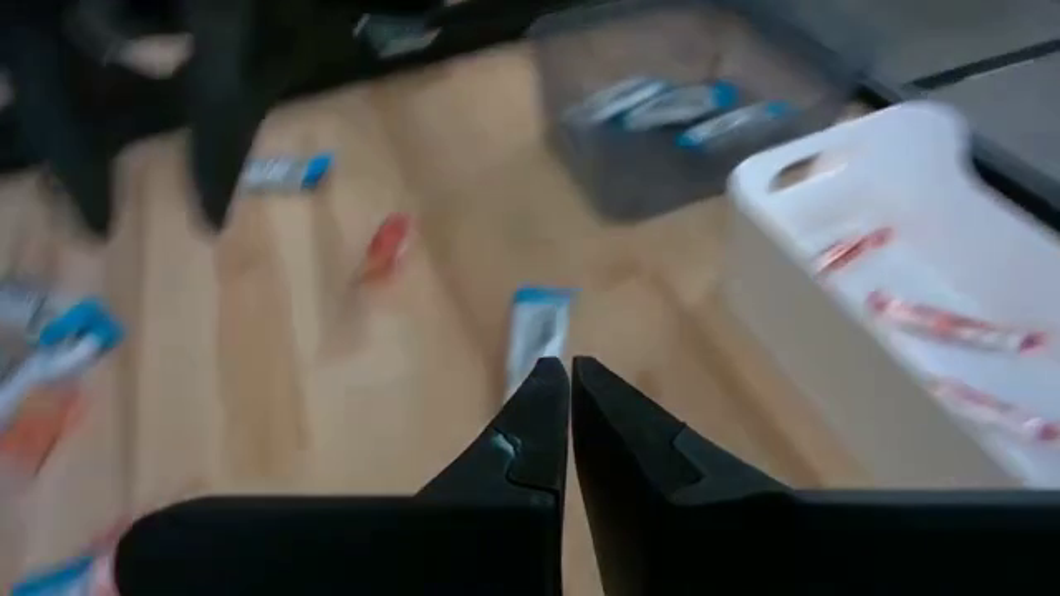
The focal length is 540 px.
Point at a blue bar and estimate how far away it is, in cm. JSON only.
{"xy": [539, 331], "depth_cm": 29.5}
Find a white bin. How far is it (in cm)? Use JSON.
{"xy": [895, 282], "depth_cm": 30.8}
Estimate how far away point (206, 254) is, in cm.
36.1
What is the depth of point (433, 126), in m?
0.434
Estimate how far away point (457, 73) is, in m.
0.481
